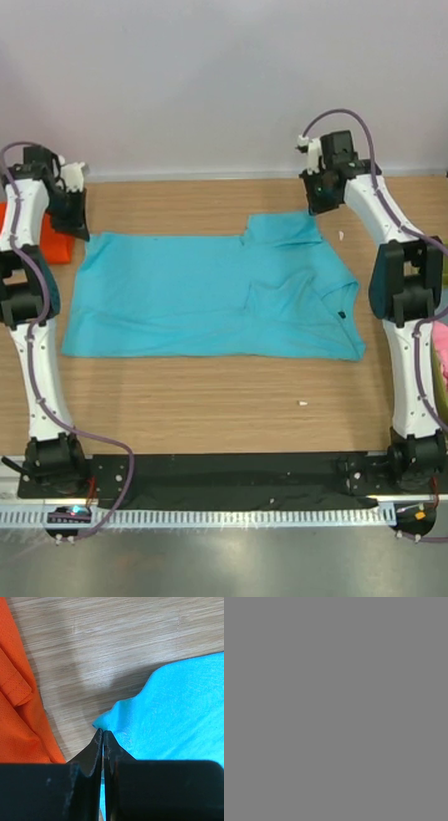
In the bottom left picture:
Q: How far is the spot at [76, 725] to the spot at [220, 657] (meters)?
A: ~0.159 meters.
Q: 0.05 meters: is the spot at [87, 750] farther than that from the camera? (Y/N)
A: Y.
Q: Can you tell how far the spot at [49, 604] is from the camera (meters)?
A: ~0.133 meters.
